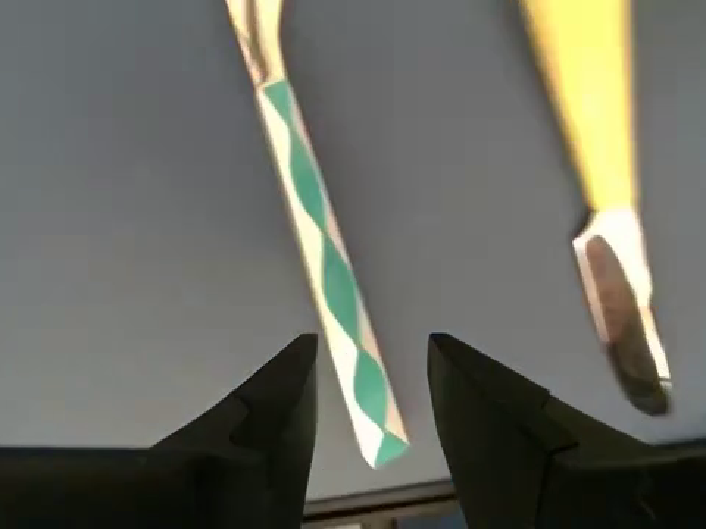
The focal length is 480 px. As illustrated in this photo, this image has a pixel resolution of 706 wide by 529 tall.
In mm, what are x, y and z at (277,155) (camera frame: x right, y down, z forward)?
(-17, -25, 108)

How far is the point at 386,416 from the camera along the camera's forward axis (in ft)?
0.504

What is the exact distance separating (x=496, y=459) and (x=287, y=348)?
0.140ft

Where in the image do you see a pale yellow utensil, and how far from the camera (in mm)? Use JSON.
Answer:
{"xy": [603, 175], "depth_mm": 125}

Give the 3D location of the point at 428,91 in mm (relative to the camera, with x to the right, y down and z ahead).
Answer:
(17, -39, 108)

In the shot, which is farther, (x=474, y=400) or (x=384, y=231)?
(x=384, y=231)

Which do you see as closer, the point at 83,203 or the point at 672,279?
the point at 83,203

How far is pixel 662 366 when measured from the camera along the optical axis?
18.1 cm

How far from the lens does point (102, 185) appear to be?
0.105 m

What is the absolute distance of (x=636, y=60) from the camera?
4.49 inches

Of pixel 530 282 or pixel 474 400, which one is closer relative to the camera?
pixel 474 400

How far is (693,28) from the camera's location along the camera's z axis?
0.368ft

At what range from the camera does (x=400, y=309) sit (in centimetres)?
14.3

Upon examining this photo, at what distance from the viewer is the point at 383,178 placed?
11.8 centimetres

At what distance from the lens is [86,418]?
0.473 feet

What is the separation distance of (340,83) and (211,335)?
0.078 metres

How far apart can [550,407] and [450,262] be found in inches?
2.71

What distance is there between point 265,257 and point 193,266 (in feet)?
0.062

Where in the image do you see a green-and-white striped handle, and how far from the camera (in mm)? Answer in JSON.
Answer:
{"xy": [331, 287], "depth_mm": 128}
